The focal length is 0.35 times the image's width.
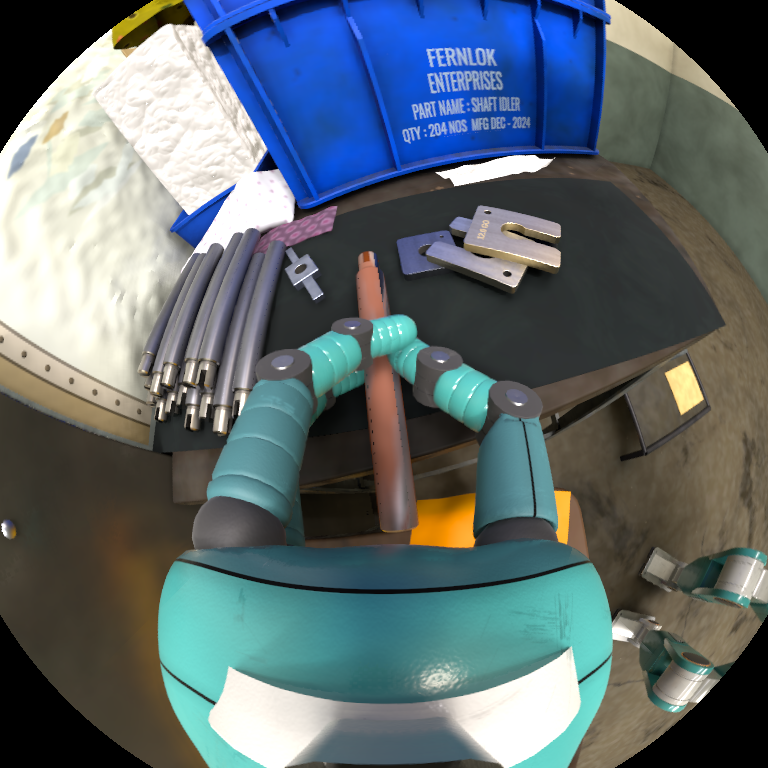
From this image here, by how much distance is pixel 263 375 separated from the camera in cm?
7.1

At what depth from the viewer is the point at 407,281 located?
0.158m

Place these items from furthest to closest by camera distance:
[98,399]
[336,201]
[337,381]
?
1. [336,201]
2. [98,399]
3. [337,381]

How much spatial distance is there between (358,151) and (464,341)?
0.210 meters

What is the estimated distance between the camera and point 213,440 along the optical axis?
150 millimetres

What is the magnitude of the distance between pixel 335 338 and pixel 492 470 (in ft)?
0.211

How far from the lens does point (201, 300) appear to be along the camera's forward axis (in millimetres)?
185

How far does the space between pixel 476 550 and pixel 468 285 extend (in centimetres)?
14.3

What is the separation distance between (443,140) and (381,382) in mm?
257

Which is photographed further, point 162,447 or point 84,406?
point 162,447

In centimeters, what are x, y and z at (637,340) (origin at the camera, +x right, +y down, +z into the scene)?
(14.9, -2.6, 10.8)

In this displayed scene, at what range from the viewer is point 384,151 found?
0.189 m

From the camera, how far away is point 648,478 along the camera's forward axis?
1.584 ft

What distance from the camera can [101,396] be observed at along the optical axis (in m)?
0.125

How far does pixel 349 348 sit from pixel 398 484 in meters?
0.056

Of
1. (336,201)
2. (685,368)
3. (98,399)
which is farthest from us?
(685,368)

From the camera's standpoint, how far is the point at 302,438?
6.3 centimetres

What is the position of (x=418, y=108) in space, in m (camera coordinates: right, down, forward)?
(0.031, -0.248, 0.151)

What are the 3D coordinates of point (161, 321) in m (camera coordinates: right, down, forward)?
(-0.189, -0.053, 0.170)

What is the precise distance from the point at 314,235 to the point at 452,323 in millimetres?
147

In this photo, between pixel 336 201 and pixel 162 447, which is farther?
pixel 336 201

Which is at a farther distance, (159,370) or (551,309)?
(159,370)

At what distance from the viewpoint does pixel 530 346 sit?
12.4 cm
